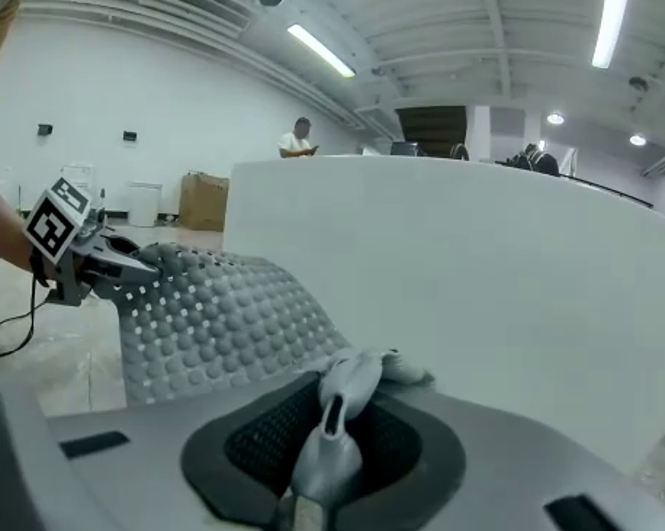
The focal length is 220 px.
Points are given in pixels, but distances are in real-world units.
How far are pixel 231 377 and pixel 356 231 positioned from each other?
1.136 feet

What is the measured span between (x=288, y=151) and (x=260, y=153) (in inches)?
47.14

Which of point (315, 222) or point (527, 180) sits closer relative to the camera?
point (527, 180)

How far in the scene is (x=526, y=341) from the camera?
0.266 m

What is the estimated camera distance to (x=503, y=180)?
0.278m

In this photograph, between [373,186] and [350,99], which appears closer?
[373,186]

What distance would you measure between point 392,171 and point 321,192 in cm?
18.0

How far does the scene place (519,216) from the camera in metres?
0.269

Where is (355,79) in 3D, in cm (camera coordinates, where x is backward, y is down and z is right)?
(-299.6, -306.6, 37.3)

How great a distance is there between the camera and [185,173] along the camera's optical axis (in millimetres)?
2617

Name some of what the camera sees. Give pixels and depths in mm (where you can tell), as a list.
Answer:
- tub wall (521, 283): 272 mm
- mat (218, 319)

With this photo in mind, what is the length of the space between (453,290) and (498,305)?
0.076 metres

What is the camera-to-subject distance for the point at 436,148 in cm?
375.9

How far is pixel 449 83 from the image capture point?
248.0 centimetres

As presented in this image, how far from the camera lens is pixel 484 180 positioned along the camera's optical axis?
0.295m

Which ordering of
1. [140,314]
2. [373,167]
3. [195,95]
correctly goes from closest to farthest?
[140,314]
[373,167]
[195,95]

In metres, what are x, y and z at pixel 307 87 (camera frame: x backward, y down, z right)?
(-3.000, -2.876, -0.402)

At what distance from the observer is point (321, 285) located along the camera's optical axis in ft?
1.696
